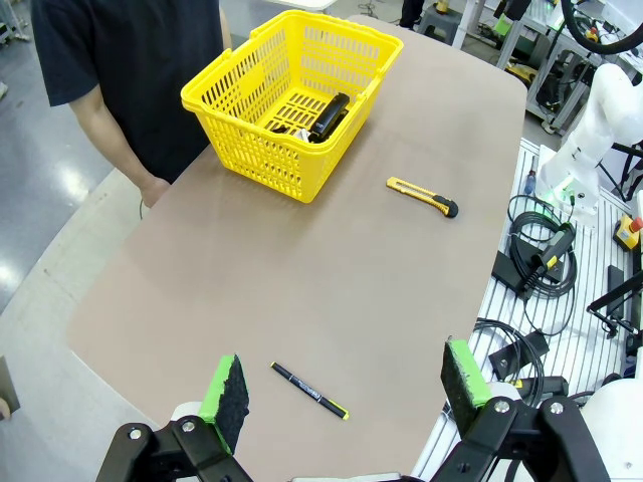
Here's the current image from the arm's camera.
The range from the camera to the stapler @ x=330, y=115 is 68.2 cm.
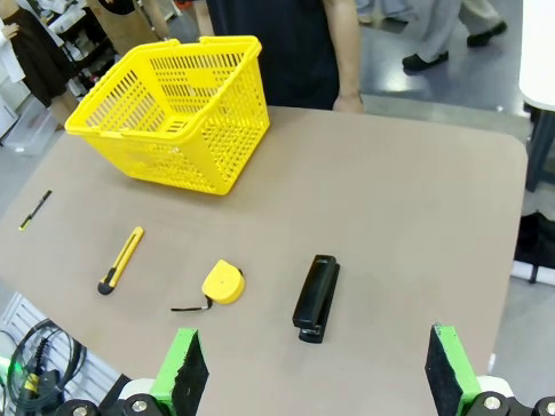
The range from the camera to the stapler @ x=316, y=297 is 52.5 cm.
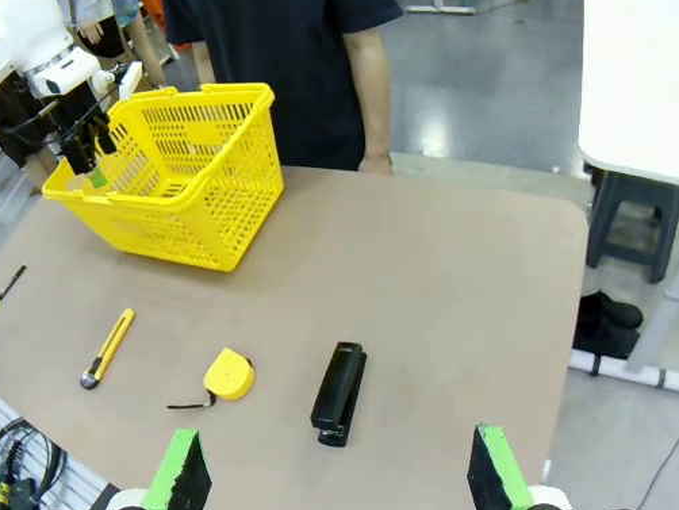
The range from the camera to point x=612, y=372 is 132.8 cm.
